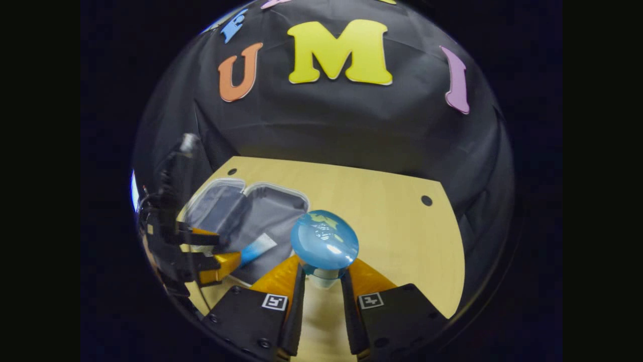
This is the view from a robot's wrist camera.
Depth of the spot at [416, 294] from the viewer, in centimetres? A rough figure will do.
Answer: 6
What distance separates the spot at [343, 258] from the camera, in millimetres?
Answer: 78
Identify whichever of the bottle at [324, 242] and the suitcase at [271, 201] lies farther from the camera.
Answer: suitcase
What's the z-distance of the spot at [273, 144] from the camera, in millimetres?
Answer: 673
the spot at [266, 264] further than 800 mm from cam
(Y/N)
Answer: N
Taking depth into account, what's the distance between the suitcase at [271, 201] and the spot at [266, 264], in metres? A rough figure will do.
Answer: 0.22
